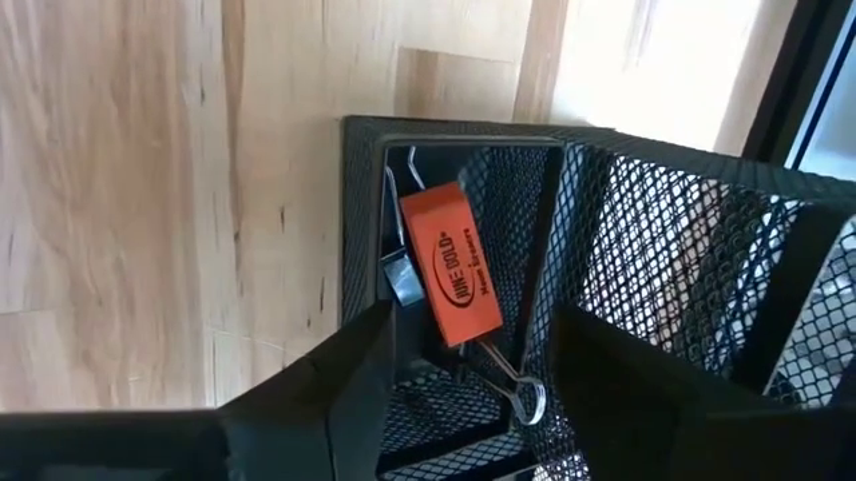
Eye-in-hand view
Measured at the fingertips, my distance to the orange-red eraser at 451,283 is 3.3 cm.
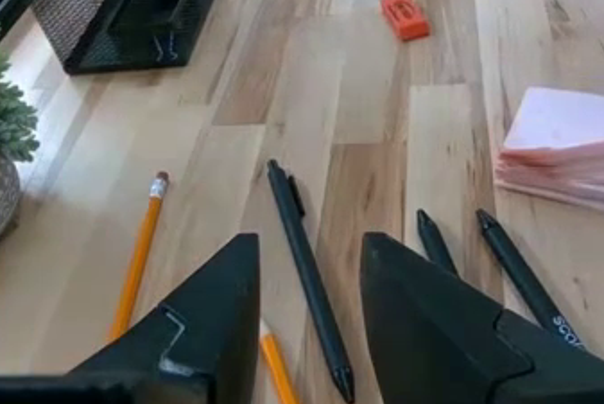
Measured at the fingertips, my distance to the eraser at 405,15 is 33.4 cm.
